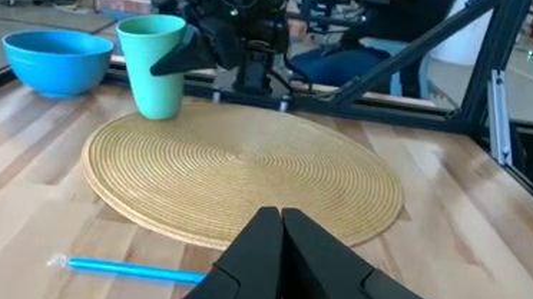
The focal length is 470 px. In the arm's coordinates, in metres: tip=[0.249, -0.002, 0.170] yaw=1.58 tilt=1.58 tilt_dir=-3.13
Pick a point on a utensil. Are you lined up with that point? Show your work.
Utensil: at (133, 271)
Going straight down, the gripper lands: below the picture
Gap right in the picture ≈ -0.073 m
Gap up in the picture ≈ 0.206 m
Picture right, in the arm's axes = (cos(yaw), sin(yaw)) = (cos(1.58), sin(1.58)) = (-0.009, 1.000)
Picture up, in the arm's axes = (-sin(yaw), cos(yaw)) = (-1.000, -0.009)
Move = gap right · picture right + gap up · picture up = -0.073 · (-0.009, 1.000) + 0.206 · (-1.000, -0.009) = (-0.205, -0.075) m
Target = tip + move = (0.249, -0.002) + (-0.205, -0.075) = (0.044, -0.077) m
Distance to move = √((-0.205)² + (-0.075)²) = 0.218 m
Lined up (within 0.02 m)? 0.218 ≥ 0.02, so no
